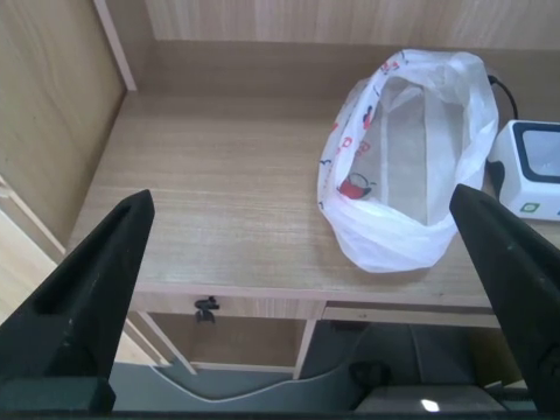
Q1. How far away does the spot at (x=71, y=293) sit from the point where this was shot? A rough figure will do.
A1. 0.09 metres

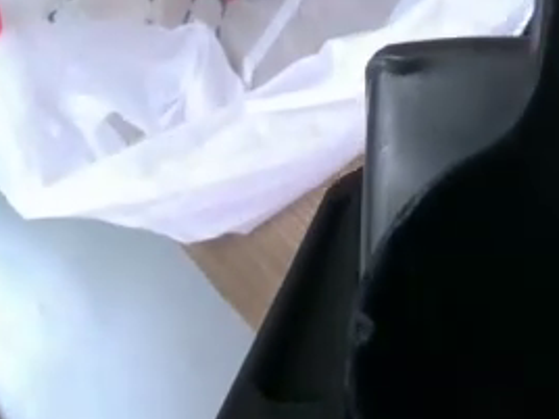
Q2. How far away does the spot at (x=209, y=82) sit from the point where this was shot? A rough figure will do.
A2. 0.34 metres

